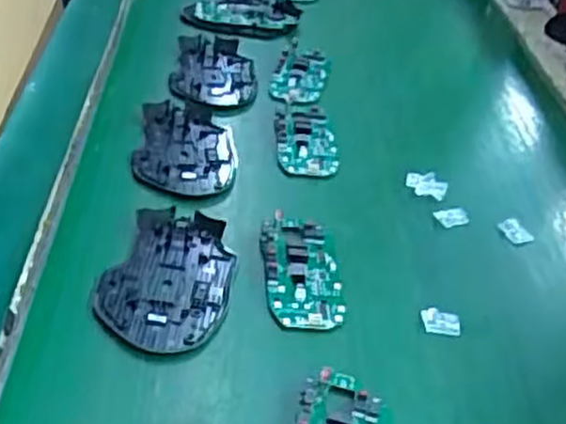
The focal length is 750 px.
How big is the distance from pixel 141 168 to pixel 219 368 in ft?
0.581

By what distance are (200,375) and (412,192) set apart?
22.8cm

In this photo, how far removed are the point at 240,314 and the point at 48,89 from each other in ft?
0.844

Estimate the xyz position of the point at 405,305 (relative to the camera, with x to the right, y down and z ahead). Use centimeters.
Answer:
(7.2, 5.6, 46.1)

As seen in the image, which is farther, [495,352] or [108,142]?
[108,142]

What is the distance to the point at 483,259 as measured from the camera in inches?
19.90

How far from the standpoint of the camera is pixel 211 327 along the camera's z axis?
418 millimetres

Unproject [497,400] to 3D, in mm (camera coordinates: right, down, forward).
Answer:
(113, 101, 417)

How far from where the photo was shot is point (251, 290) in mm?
446

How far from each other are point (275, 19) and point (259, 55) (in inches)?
2.17

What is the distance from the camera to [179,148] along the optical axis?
53.9 cm

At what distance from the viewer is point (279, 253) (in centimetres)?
46.7

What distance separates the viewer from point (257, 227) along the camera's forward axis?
0.484 meters

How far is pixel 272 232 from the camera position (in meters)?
0.476

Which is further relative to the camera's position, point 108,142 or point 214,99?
point 214,99

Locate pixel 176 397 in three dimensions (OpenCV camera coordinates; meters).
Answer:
(-0.055, 0.095, 0.377)

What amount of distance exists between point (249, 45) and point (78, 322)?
34.1cm

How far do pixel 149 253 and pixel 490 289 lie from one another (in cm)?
21.3

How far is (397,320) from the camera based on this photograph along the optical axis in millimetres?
449

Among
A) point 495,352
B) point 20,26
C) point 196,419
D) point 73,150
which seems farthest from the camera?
point 20,26

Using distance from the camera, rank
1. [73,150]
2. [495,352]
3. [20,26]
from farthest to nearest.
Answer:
[20,26] > [73,150] > [495,352]

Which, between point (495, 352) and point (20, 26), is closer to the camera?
point (495, 352)

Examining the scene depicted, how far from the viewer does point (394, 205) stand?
534 mm
